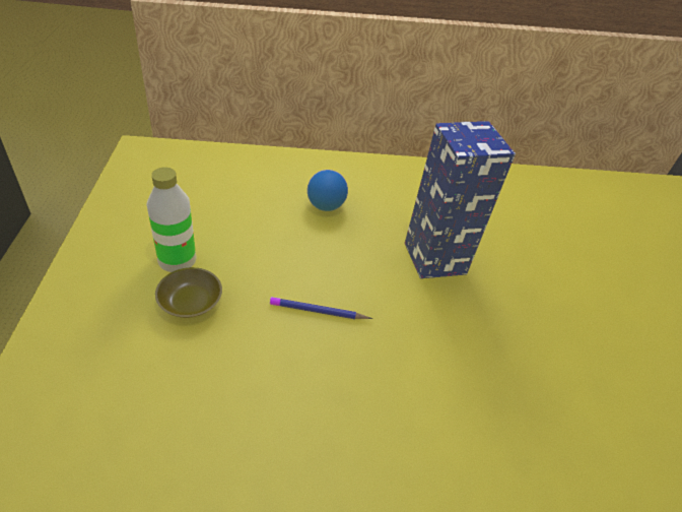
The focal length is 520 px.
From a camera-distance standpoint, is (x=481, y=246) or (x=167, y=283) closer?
(x=167, y=283)

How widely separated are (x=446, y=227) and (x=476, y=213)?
4.2 centimetres

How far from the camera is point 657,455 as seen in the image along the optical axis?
608mm

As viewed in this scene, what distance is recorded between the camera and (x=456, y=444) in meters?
0.587

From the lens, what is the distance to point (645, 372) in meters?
0.691

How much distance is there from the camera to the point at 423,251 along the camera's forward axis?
74.4 centimetres

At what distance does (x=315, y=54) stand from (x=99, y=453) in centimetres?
84.2

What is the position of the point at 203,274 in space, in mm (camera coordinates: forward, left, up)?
(704, 190, -26)

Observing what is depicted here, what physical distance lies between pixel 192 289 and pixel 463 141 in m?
0.401

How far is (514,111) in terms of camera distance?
1161mm

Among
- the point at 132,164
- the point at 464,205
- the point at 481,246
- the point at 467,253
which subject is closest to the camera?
the point at 464,205

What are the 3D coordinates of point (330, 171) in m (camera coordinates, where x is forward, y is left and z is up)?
(0.824, 0.017, 0.135)

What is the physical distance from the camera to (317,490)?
1.744 feet

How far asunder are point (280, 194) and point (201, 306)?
0.273m

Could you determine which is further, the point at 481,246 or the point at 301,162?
the point at 301,162

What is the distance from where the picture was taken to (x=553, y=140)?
1.214 meters

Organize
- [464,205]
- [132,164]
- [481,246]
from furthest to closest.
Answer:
[132,164] → [481,246] → [464,205]

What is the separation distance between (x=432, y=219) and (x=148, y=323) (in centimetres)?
39.8

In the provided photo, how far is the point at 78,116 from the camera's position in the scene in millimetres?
2545

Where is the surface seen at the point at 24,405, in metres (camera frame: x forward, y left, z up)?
(0.555, 0.353, -0.168)

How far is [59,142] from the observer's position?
236.6 centimetres

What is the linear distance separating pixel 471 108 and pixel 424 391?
2.411ft
